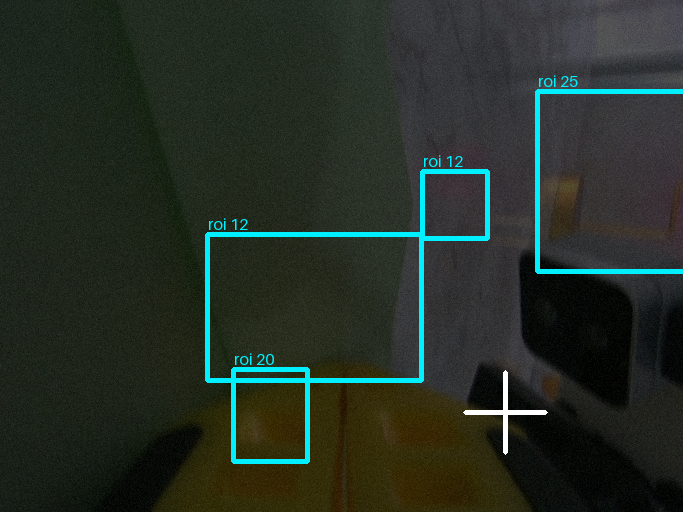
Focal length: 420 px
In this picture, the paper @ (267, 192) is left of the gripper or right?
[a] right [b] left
b
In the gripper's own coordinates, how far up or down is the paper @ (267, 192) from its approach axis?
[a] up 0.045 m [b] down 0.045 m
a
